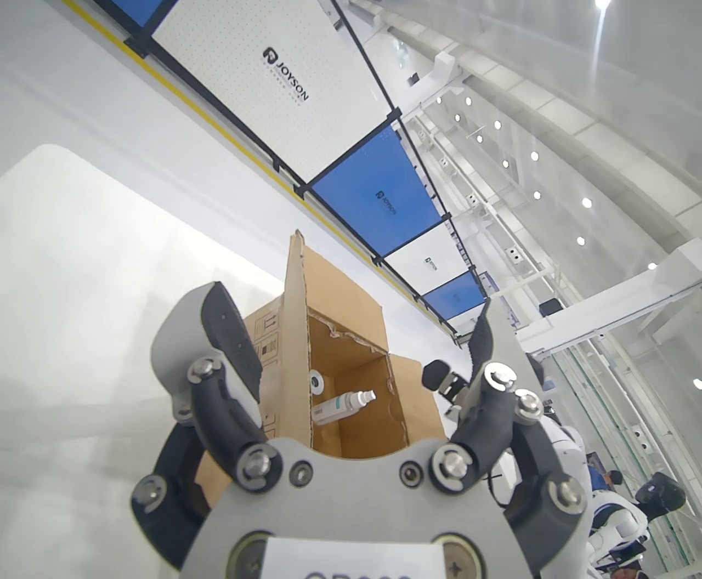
Of pixel [386, 62] and pixel [302, 191], the camera is closer to pixel [302, 191].
From the viewpoint of this photo, pixel [126, 67] is one hundred thirty-six centimetres away.
Seen from the camera, of pixel [412, 66] and pixel [202, 245] the further one is pixel [412, 66].
Seen from the camera, pixel [349, 69] lies at a depth of one hundred seventy-seven centimetres.
Pixel [90, 319] and pixel [349, 69] are two hundred seventeen centimetres apart.
The scene depth at pixel [90, 319] is thirty centimetres.
